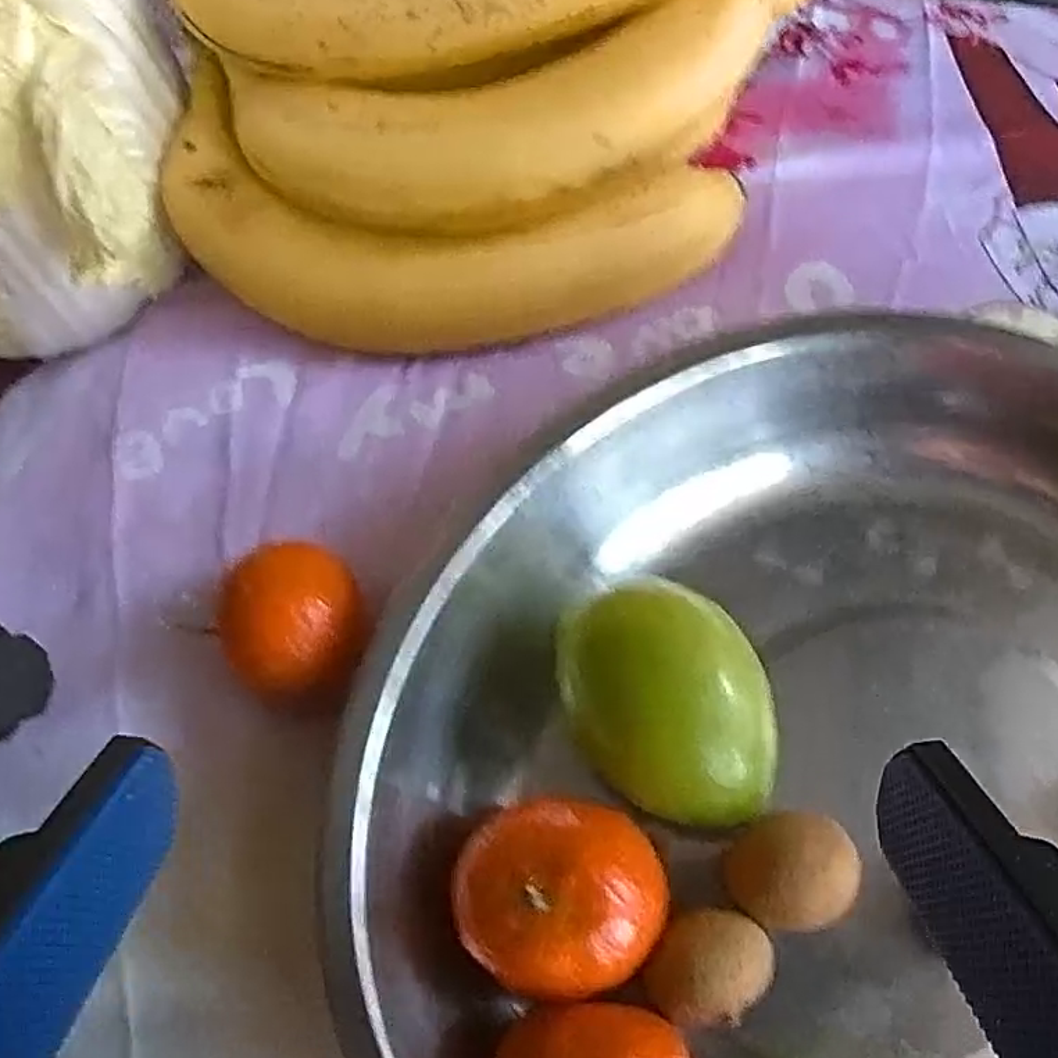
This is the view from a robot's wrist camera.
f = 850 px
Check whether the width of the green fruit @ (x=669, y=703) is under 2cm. no
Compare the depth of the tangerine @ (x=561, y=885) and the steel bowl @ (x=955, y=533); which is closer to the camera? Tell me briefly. The closer one is the tangerine.
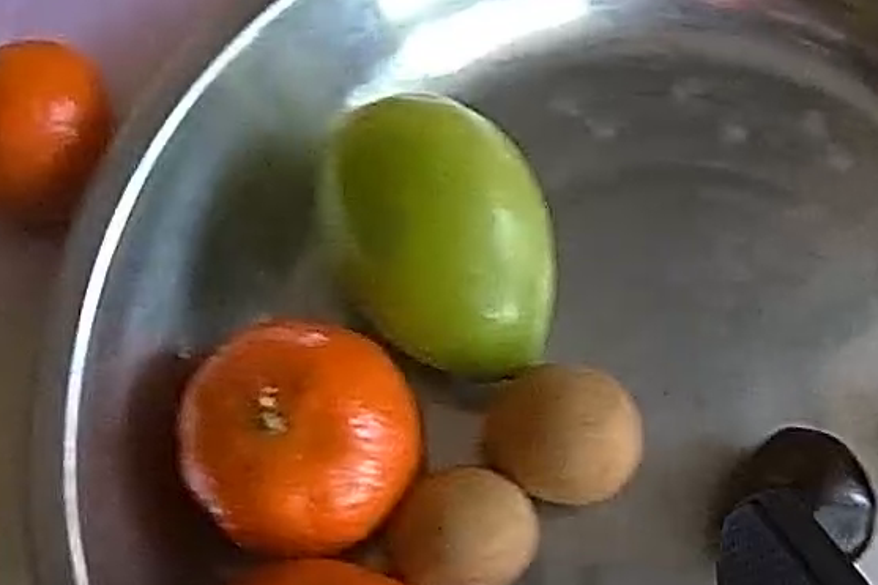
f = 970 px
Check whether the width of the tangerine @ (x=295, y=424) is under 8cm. yes
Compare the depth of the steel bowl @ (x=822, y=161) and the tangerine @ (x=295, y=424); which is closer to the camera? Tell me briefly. The closer one is the tangerine.
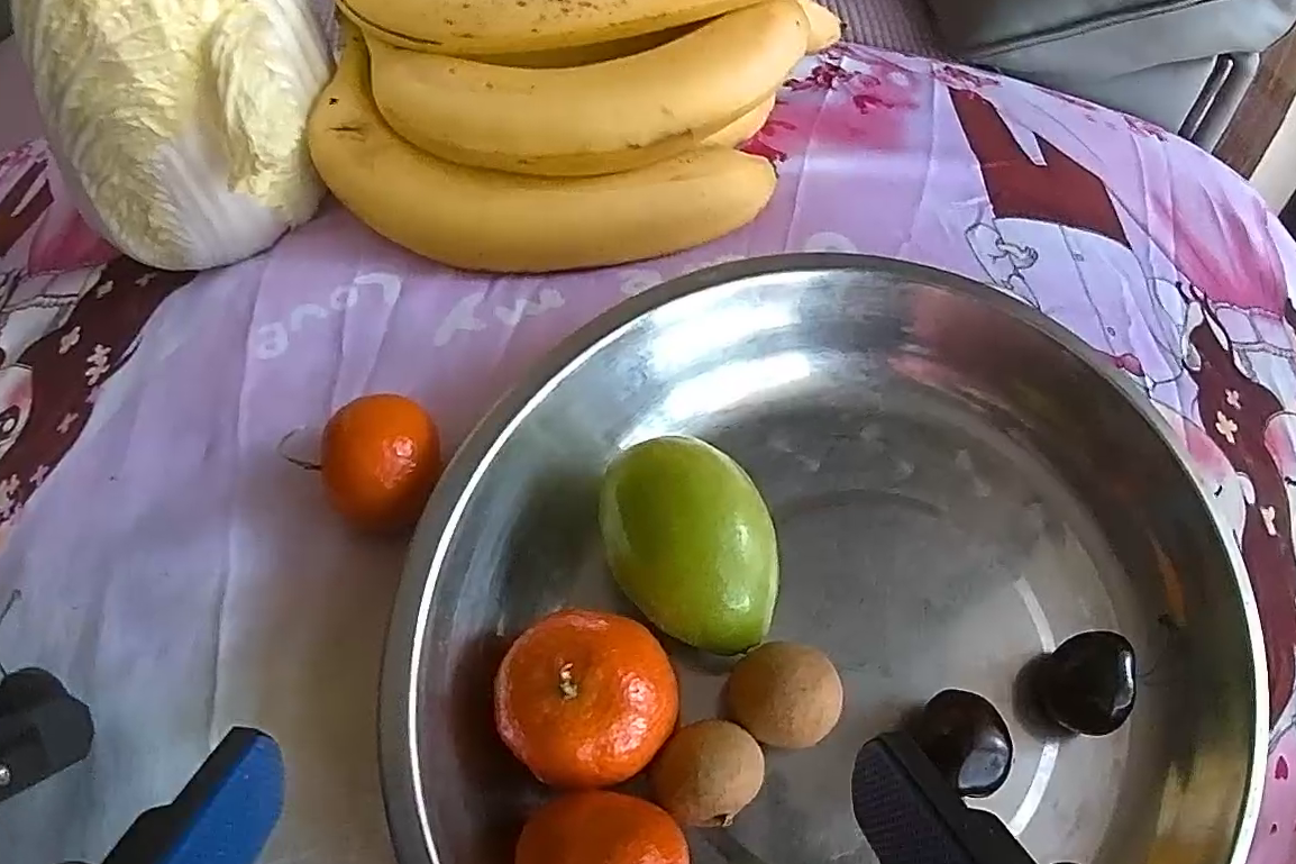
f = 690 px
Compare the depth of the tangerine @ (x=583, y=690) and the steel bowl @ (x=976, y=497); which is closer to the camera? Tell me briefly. The closer one is the tangerine.
